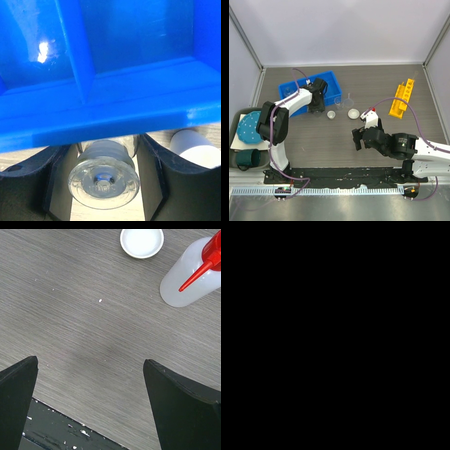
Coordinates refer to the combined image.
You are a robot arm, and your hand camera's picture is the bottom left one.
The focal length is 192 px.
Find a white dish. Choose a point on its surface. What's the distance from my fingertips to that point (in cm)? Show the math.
Where the fingertips would meet: at (89, 364), depth ≈ 14.9 cm
White dish: at (141, 240), depth ≈ 30.1 cm
Ahead = object depth - fingertip depth = 30.1 - 14.9 = 15.2 cm
Right of the fingertips ≈ 8.0 cm
Down from the fingertips ≈ -17.8 cm
Total distance = √(ahead² + right² + down²) = √(15.2² + 8.0² + (-17.8)²) = 24.7 cm
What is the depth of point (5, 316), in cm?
32.0
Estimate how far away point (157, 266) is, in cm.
30.8
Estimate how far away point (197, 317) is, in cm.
30.0
